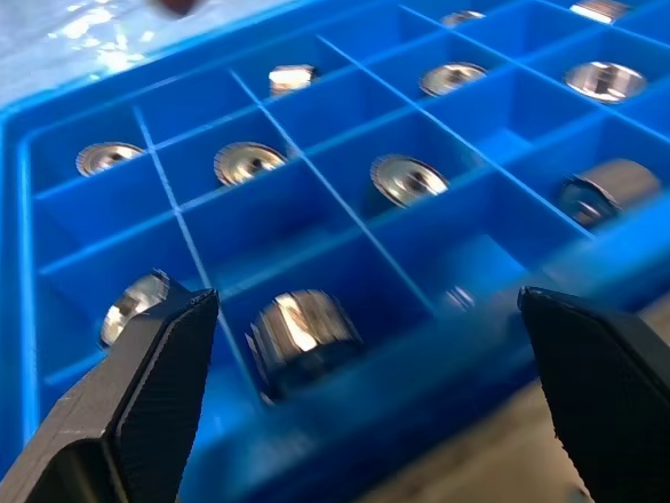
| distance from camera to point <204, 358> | 8.7 centimeters. |
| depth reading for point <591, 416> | 7.9 centimeters. |
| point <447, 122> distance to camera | 19.0 centimeters. |
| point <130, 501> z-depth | 6.1 centimeters. |
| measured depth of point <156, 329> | 7.5 centimeters. |
